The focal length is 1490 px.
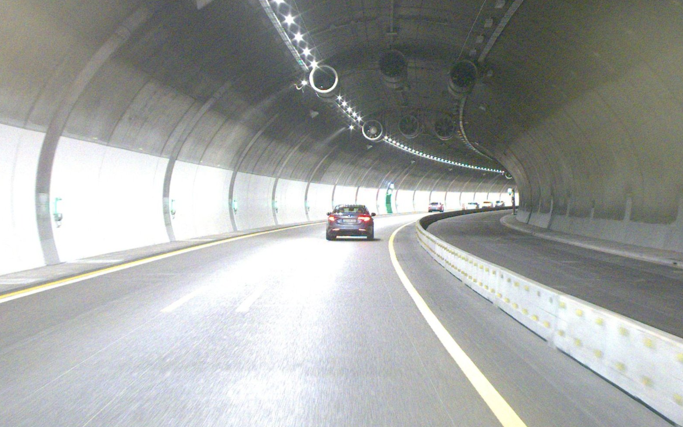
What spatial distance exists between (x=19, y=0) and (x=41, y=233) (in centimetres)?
861

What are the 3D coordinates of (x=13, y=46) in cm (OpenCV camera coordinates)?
(-587, -297, 2663)

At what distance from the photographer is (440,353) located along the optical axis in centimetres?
1479

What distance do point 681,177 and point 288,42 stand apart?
14805 millimetres

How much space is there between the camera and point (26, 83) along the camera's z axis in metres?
28.9

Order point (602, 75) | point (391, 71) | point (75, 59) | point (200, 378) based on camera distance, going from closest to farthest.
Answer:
1. point (200, 378)
2. point (75, 59)
3. point (602, 75)
4. point (391, 71)

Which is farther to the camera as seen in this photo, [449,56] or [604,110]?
[449,56]

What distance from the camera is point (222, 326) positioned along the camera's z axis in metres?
17.7

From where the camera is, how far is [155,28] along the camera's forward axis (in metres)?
35.8

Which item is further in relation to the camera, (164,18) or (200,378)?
(164,18)

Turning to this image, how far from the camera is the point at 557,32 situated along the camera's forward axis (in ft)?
158

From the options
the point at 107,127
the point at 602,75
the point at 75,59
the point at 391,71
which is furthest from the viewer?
the point at 391,71

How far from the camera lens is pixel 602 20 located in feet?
137

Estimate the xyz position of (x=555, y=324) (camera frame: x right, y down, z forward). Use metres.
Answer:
(2.28, 1.17, 15.83)

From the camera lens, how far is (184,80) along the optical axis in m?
44.6

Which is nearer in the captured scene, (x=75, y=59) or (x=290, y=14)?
(x=75, y=59)

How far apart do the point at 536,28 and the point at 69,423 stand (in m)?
41.0

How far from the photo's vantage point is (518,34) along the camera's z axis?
52.9 metres

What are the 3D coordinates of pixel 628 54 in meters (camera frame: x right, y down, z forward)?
(8.45, -4.64, 43.86)

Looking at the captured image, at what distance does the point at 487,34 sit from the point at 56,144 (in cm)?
2576

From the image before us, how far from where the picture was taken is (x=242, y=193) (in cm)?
7358

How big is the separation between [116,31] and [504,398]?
74.8 ft

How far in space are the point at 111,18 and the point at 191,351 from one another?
17823 millimetres
